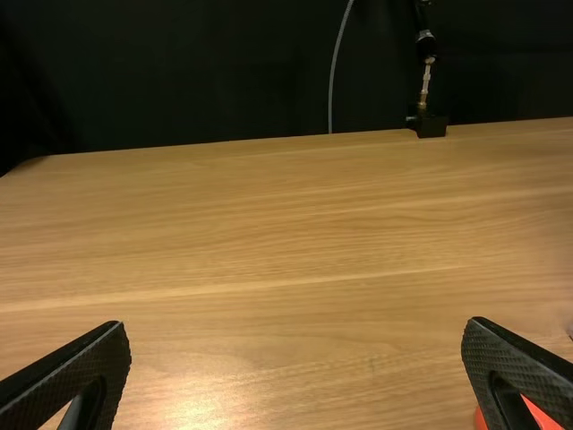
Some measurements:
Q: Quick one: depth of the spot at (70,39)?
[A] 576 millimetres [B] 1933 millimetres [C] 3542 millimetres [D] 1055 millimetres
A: A
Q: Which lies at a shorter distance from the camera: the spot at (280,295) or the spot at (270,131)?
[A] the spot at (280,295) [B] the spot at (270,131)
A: A
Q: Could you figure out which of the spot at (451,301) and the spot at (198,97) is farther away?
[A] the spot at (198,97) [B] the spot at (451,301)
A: A
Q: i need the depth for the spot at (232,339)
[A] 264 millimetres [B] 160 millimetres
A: A
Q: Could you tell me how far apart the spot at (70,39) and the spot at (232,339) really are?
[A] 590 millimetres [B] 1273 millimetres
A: A
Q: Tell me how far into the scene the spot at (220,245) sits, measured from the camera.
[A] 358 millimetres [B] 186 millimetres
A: A
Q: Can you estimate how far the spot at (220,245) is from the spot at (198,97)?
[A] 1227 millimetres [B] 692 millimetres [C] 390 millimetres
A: C
